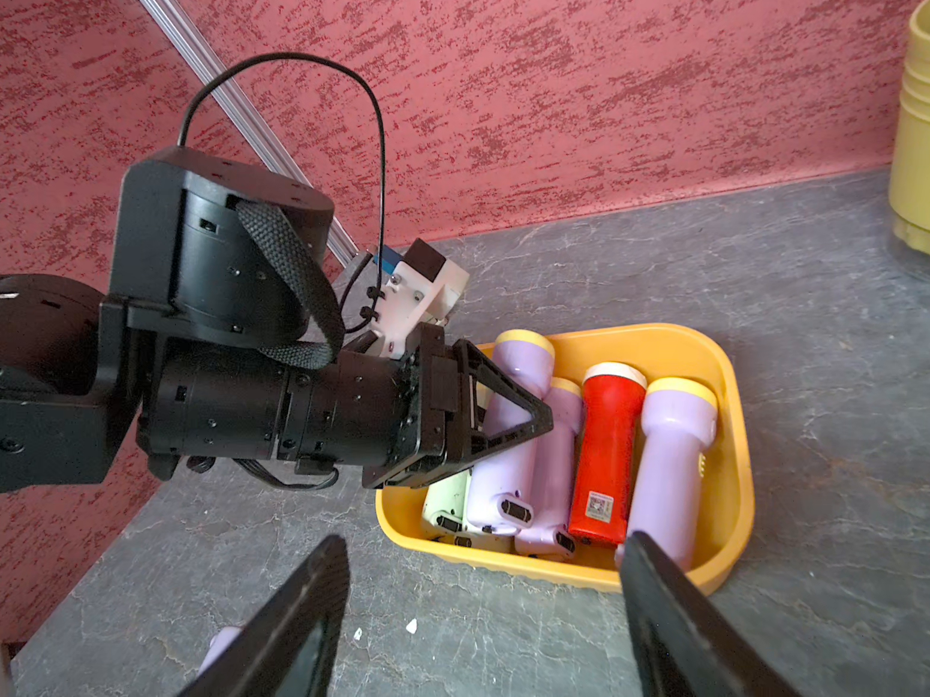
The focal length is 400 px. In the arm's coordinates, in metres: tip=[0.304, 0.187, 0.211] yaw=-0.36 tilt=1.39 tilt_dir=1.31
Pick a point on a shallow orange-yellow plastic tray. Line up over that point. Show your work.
Shallow orange-yellow plastic tray: at (736, 476)
Going straight down, the gripper lands: below the image
Offset right in the image ~ 0.078 m
Offset up in the image ~ 0.081 m
Image right, in the arm's axes = (cos(yaw), sin(yaw)) = (cos(-0.36), sin(-0.36)) = (0.936, -0.352)
Image up, in the arm's axes = (-sin(yaw), cos(yaw)) = (0.352, 0.936)
Move = offset right * image right + offset up * image up = 0.078 * (0.936, -0.352) + 0.081 * (0.352, 0.936) = (0.102, 0.048) m
Goal = tip + move = (0.304, 0.187) + (0.102, 0.048) = (0.406, 0.235) m
Distance to move = sqrt(0.102**2 + 0.048**2) = 0.113 m
Lined up already (within 0.02 m)? 0.113 >= 0.02, so no
